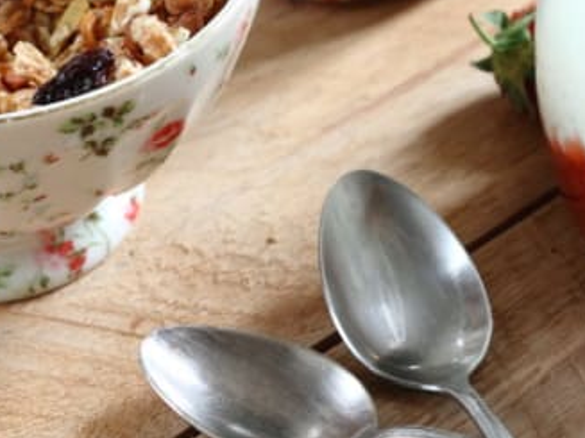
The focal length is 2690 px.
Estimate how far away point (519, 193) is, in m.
0.557
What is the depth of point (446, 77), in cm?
59.2
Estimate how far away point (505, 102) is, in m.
0.582
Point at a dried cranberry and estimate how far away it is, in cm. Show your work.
Pixel: (77, 75)
Edge pixels: (34, 102), (113, 56)
Span in the image = √((113 - 34)² + (102 - 56)²) = 91 px
True span ≈ 1.7 cm
Distance = focal length × true span / span in the image = 2690 × 1.7 / 91 = 50.3 cm
